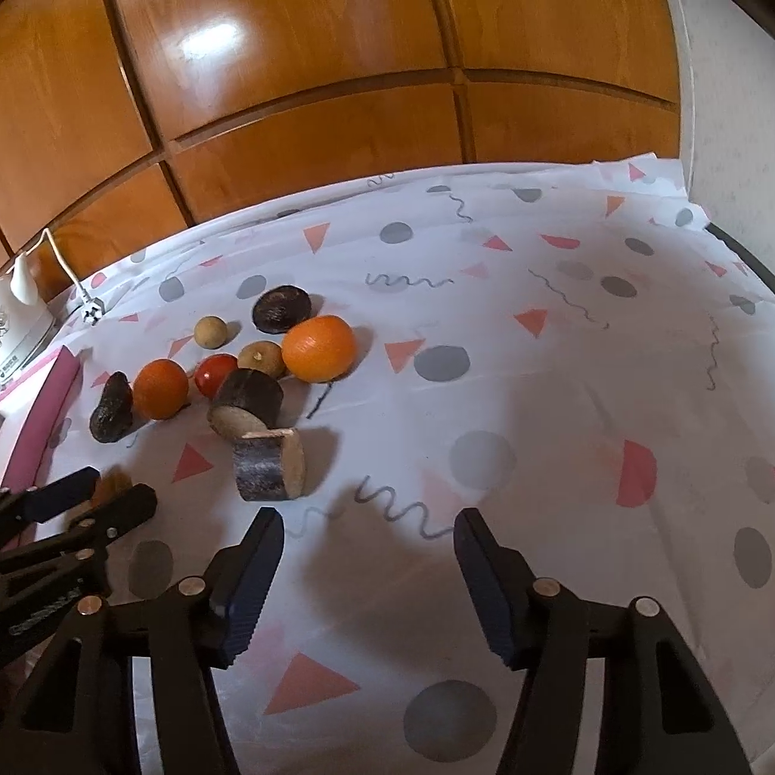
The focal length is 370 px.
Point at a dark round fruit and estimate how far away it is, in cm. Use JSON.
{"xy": [281, 307], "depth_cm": 23.7}
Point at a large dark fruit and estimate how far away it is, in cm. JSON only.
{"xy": [112, 418], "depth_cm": 19.6}
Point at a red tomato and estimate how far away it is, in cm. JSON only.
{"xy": [211, 372], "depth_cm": 20.6}
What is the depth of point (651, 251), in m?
0.243
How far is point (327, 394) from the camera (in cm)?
19.9
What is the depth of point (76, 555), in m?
0.093
